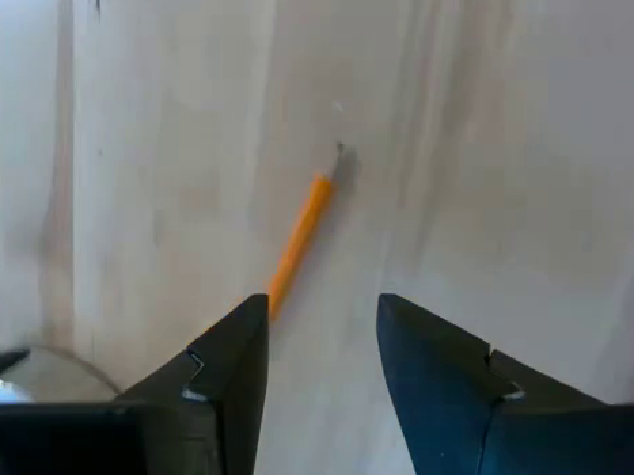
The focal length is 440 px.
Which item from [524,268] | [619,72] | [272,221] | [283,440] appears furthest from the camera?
[283,440]

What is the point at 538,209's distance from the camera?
154 mm

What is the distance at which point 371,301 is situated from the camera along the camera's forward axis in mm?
177

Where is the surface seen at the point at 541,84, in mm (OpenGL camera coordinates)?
(71, 49, -145)

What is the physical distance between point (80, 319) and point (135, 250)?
55 millimetres

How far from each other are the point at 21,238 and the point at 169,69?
124 millimetres

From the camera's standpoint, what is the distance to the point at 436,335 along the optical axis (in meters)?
0.082

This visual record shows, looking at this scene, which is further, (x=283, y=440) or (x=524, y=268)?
(x=283, y=440)

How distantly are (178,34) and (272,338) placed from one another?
132 mm

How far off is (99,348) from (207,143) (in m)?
0.125

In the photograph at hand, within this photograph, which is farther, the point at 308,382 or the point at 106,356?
the point at 106,356

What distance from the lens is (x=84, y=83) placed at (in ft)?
0.615

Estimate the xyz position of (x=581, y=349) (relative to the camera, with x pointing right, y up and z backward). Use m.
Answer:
(0.094, -0.040, -0.161)

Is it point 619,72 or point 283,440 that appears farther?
point 283,440

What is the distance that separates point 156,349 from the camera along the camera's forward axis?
211 millimetres

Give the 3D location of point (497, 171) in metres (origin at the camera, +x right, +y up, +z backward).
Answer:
(0.061, 0.022, -0.154)

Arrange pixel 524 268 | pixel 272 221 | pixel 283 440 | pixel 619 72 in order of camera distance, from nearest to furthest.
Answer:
1. pixel 619 72
2. pixel 524 268
3. pixel 272 221
4. pixel 283 440

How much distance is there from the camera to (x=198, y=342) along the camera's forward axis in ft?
0.245

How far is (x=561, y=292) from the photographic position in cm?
15.8

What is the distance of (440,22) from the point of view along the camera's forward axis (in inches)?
5.80

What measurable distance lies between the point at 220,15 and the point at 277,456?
7.66 inches

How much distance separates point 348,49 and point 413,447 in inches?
5.07

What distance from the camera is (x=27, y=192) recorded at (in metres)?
0.210
